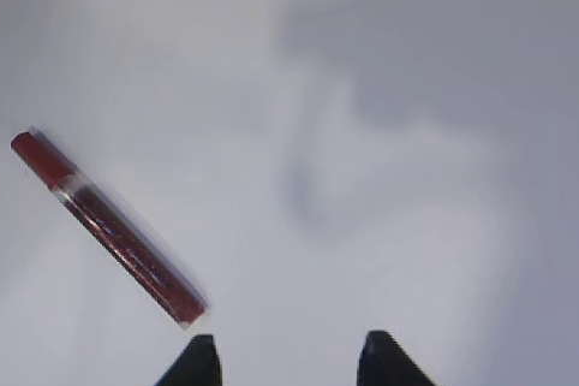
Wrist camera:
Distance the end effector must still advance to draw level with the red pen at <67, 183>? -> ~186mm
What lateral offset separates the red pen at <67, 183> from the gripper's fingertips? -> 107mm left
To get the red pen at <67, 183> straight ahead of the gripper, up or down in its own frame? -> down
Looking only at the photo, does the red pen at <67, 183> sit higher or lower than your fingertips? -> higher
